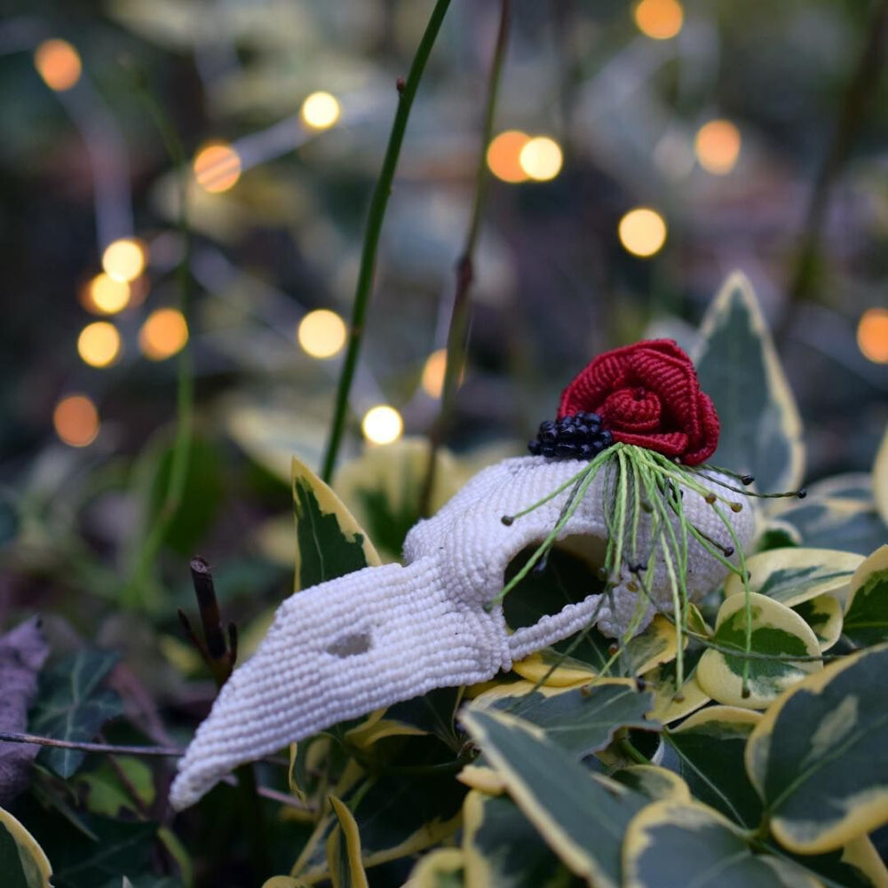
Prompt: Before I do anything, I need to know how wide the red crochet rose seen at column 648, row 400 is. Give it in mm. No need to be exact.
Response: around 24 millimeters

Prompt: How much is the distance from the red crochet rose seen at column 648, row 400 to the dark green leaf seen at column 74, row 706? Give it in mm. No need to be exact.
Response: around 111 millimeters

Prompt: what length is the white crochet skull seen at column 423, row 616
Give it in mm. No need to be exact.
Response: around 93 millimeters

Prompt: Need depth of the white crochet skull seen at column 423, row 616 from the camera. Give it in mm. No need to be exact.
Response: around 205 millimeters

